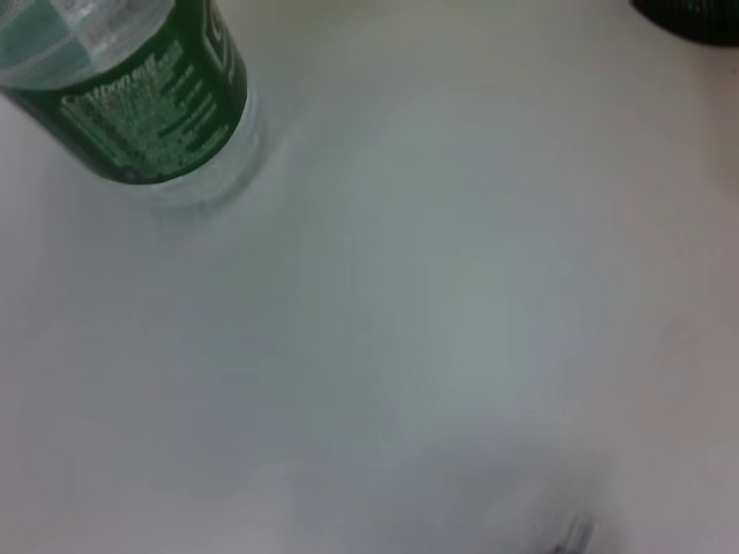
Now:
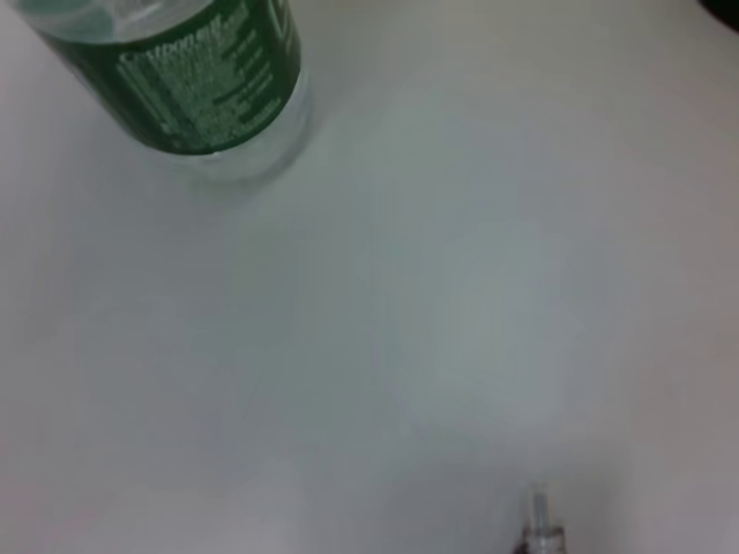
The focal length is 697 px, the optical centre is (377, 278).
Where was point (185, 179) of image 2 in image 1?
[148, 205]
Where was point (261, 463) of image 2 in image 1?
[232, 473]
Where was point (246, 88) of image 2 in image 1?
[190, 119]
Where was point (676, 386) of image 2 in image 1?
[623, 375]
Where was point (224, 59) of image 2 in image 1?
[163, 94]
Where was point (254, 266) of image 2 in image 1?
[218, 284]
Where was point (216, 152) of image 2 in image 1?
[170, 180]
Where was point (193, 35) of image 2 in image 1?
[129, 75]
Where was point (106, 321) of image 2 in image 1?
[80, 346]
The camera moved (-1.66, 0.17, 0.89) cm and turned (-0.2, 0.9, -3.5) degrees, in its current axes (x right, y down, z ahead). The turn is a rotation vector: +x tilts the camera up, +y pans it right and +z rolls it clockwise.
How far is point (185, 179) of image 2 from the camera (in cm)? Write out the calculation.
Match in image 1: (148, 205)
Lens distortion: small
Without the rotation = (148, 205) rotated by (0.2, -0.9, 3.5) degrees = (141, 188)
Disparity in x = 141 - 185 = -44 px
Pixels from centre = 141 - 377 = -236 px
Depth = (focal length * move right - pixels from centre * move ahead) / disparity = (697 * (-1.66) - (-236) * 0.89) / (-44) = (-1157.02 - (-210.04)) / (-44) = -946.98 / (-44) = 21.5 cm
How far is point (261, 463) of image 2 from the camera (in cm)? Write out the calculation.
Match in image 1: (232, 473)
Lens distortion: small
Without the rotation = (232, 473) rotated by (0.2, -0.9, 3.5) degrees = (209, 461)
Disparity in x = 209 - 261 = -52 px
Pixels from centre = 209 - 377 = -168 px
Depth = (focal length * move right - pixels from centre * move ahead) / disparity = (697 * (-1.66) - (-168) * 0.89) / (-52) = (-1157.02 - (-149.52)) / (-52) = -1007.5 / (-52) = 19.4 cm
